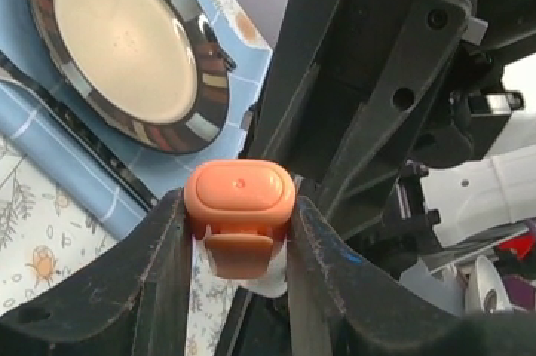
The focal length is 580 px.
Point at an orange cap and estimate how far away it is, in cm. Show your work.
Location: (241, 199)
Opposite edges: (189, 219), (290, 219)
Size in pixels = 290 − 189 = 101 px
Real size ≈ 2.1 cm
Depth = focal length × real size / size in pixels = 580 × 2.1 / 101 = 12.1 cm
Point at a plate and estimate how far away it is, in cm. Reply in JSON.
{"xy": [122, 24], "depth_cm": 50.3}
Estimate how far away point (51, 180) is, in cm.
39.1
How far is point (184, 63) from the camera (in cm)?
54.9
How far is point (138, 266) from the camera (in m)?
0.094
